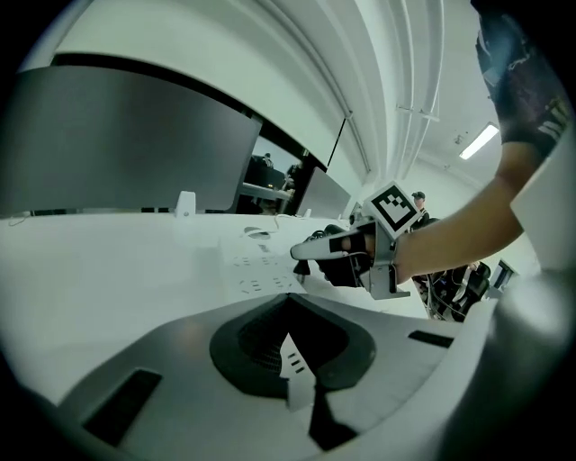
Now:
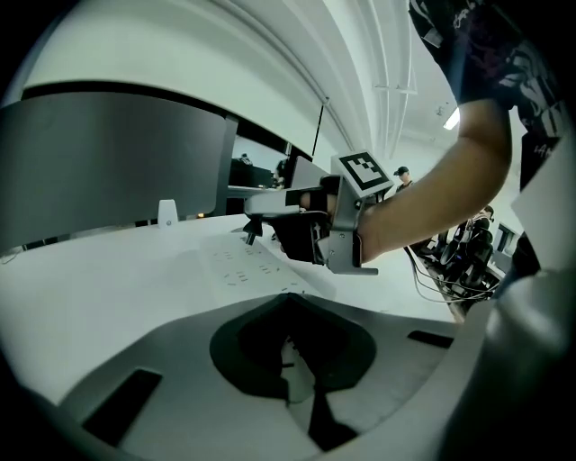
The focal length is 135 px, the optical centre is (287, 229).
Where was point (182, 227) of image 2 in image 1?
[199, 221]
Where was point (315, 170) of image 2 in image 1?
[329, 182]
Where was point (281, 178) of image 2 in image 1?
[290, 181]
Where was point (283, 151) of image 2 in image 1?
[299, 156]
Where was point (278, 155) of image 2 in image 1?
[293, 159]
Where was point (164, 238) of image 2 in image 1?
[180, 230]
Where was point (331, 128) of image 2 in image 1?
[350, 141]
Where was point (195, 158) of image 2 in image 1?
[221, 155]
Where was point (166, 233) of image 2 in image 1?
[182, 225]
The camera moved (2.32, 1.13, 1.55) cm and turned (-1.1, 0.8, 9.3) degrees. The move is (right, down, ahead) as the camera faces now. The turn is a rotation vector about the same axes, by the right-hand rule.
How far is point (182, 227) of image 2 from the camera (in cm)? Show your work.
Same point in image 1: (199, 221)
Lens distortion: too large to triangulate
Depth by eye ≈ 25.0 cm
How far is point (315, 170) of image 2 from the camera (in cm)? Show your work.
Same point in image 1: (329, 182)
Lens distortion: small
Corrected for the turn = (329, 182) rotated by (1.1, -0.8, -9.3) degrees = (319, 173)
Parallax in x = 319 - 315 = 4 px, too small to triangulate
Depth by eye ≈ 69.4 cm
